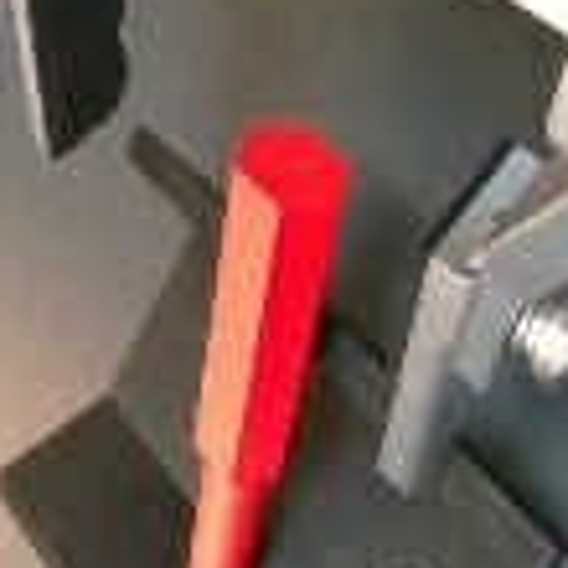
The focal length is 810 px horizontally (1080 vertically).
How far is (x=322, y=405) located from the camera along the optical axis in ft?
0.708

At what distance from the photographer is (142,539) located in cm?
21.3

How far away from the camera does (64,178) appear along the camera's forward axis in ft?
0.883

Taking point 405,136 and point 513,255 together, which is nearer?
point 513,255

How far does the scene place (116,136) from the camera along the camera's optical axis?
264 mm

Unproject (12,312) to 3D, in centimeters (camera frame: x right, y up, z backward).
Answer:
(-9.3, -0.7, -27.0)

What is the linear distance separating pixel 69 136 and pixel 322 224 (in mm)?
55

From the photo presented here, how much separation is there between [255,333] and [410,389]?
0.043 metres

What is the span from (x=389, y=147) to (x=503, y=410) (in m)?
0.061

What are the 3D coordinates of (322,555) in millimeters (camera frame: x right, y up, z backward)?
(10, -53, -209)

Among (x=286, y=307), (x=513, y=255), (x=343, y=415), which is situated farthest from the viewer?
(x=343, y=415)

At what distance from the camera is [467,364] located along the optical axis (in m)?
0.110

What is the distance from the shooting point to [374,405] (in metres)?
0.168

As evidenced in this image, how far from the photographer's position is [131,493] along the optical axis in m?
0.222

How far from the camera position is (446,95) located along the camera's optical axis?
0.736 ft

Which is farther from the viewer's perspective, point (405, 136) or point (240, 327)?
point (405, 136)

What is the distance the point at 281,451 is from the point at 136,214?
0.104 meters

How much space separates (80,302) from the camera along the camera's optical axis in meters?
0.259

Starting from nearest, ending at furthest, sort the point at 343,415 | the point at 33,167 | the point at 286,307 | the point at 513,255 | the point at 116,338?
the point at 513,255 → the point at 286,307 → the point at 343,415 → the point at 116,338 → the point at 33,167

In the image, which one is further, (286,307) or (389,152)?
(389,152)

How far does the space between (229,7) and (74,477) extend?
0.117 m

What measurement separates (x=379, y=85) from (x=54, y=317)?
0.383ft

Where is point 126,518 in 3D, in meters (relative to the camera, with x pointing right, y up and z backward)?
(-0.043, -0.049, -0.216)
